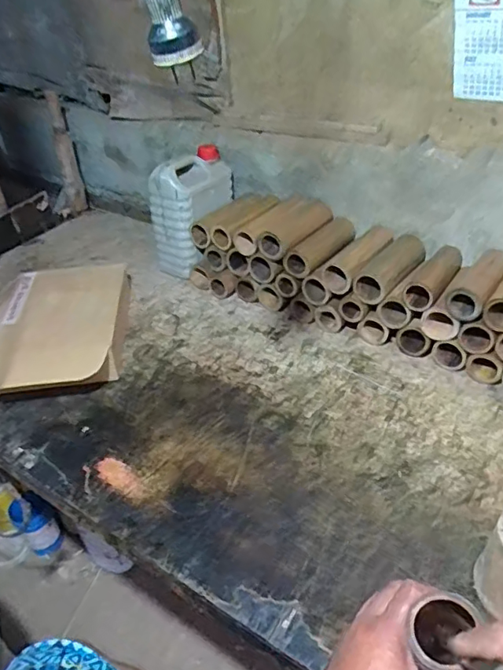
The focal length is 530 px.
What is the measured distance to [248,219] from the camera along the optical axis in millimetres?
993

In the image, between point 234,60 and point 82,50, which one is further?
point 82,50

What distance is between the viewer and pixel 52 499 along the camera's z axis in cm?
70.5

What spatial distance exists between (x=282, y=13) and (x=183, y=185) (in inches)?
14.11

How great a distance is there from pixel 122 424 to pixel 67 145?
0.838 meters

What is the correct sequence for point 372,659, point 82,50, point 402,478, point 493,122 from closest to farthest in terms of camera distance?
1. point 372,659
2. point 402,478
3. point 493,122
4. point 82,50

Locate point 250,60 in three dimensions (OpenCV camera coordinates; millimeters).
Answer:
(-2, -551, 1051)

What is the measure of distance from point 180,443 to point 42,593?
2.225 ft

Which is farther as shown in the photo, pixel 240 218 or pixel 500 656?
pixel 240 218

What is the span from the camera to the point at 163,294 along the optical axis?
3.543 feet

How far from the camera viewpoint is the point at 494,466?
2.296 ft

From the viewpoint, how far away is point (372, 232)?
100.0 cm

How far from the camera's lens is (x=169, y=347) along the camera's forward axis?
3.082ft

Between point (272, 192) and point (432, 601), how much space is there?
881mm

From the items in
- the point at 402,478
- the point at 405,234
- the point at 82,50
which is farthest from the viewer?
the point at 82,50

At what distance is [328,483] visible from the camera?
2.267 ft

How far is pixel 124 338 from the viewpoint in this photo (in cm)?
97.1

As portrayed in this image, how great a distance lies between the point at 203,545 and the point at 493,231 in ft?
2.250

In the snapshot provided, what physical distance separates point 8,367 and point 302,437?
18.77 inches

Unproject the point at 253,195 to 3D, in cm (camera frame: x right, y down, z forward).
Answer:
(0.4, -30.0, 113.2)

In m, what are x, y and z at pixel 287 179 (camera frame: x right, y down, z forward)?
(0.073, -0.319, 1.076)

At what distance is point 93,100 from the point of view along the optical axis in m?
1.326

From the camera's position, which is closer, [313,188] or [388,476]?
[388,476]
